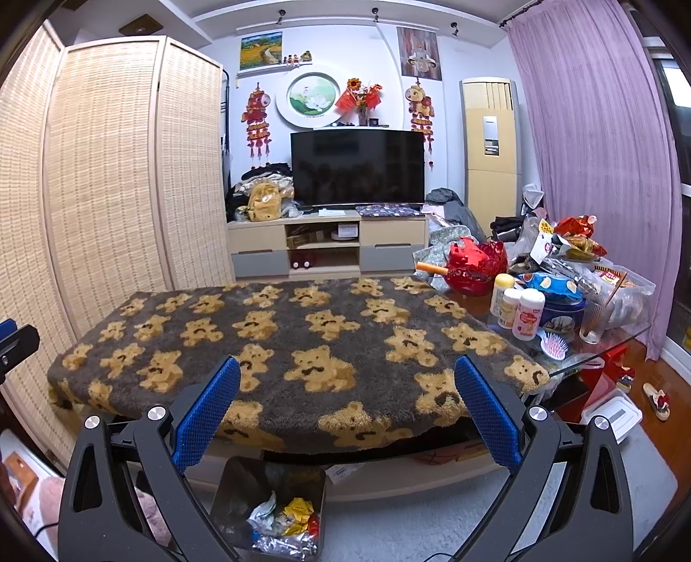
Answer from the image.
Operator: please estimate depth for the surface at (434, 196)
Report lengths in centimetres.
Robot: about 203.1 centimetres
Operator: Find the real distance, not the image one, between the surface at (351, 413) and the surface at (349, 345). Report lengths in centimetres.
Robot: about 17.4 centimetres
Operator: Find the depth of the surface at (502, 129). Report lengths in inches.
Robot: about 59.9 inches
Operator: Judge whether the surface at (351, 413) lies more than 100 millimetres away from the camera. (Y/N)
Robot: Y
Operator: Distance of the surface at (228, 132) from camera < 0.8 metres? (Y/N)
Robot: N
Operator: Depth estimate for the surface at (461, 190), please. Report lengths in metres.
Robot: about 2.151 metres
